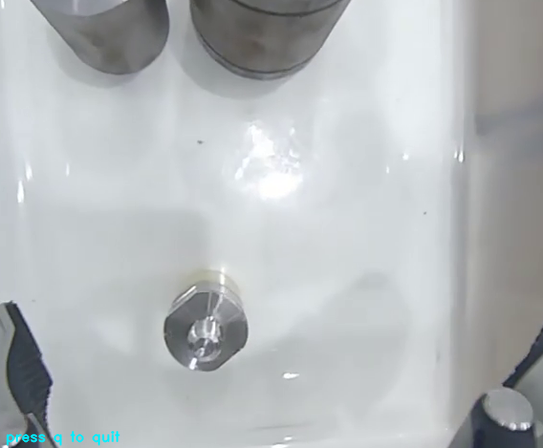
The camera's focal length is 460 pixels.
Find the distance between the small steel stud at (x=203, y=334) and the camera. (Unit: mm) approximately 130 millimetres
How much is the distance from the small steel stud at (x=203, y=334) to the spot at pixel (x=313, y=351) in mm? approximately 68 millimetres
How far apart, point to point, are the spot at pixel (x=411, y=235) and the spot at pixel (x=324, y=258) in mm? approximately 37 millimetres
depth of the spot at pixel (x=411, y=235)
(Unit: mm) approximately 186 millimetres
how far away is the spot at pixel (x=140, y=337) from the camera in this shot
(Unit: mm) approximately 177 millimetres
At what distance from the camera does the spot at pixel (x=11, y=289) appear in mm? approximately 170 millimetres
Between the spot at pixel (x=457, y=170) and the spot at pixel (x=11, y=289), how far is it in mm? approximately 180 millimetres
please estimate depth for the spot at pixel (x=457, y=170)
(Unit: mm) approximately 186 millimetres
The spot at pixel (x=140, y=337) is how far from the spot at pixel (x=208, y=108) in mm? approximately 92 millimetres
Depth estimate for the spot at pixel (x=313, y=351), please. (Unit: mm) approximately 184 millimetres
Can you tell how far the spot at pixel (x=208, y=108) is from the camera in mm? approximately 177 millimetres
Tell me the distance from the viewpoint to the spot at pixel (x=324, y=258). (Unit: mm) approximately 183 millimetres
